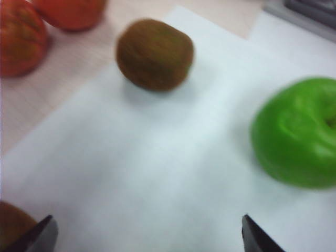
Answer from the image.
the apple near (299, 131) horizontal side vs hand:
Right.
the kiwi near (155, 54) approach depth from the fingertips:
5.1 in.
estimated depth of the apple near (299, 131):
5.6 in.
